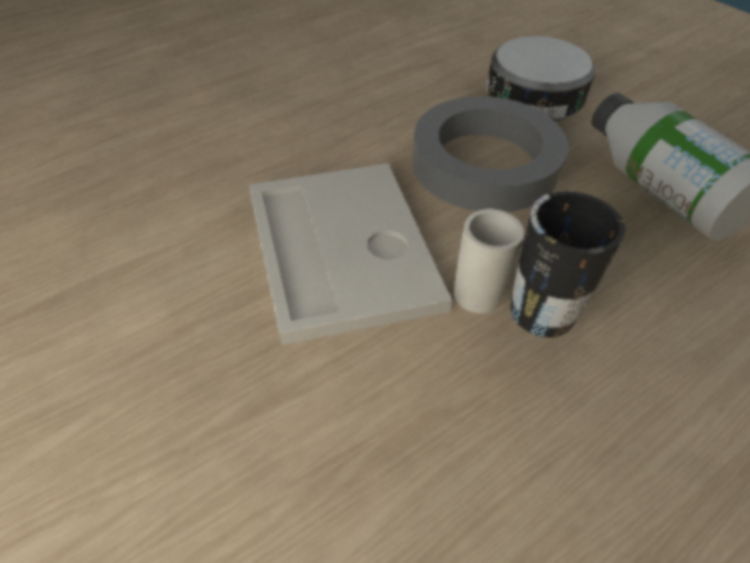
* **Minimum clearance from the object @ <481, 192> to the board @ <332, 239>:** 2 cm
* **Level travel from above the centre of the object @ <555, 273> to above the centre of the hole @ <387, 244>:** 10 cm
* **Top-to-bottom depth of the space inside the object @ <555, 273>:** 7 cm
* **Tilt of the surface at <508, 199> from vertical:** 0 degrees
